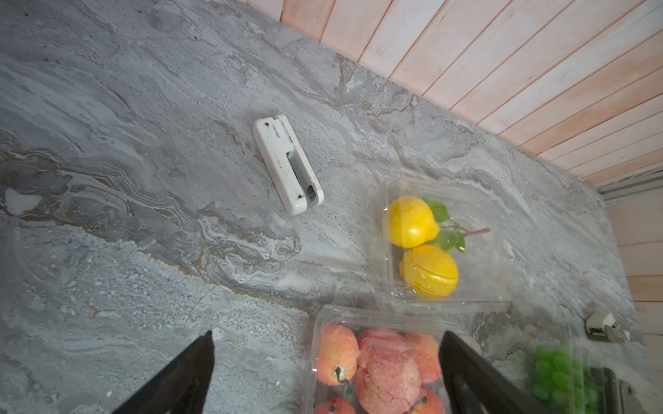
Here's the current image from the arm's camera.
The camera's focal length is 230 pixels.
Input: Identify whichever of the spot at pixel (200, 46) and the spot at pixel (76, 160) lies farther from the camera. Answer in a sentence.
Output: The spot at pixel (200, 46) is more distant.
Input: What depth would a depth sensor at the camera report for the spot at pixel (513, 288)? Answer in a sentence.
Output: Its depth is about 366 mm.
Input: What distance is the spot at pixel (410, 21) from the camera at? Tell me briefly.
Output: 319 mm or so.
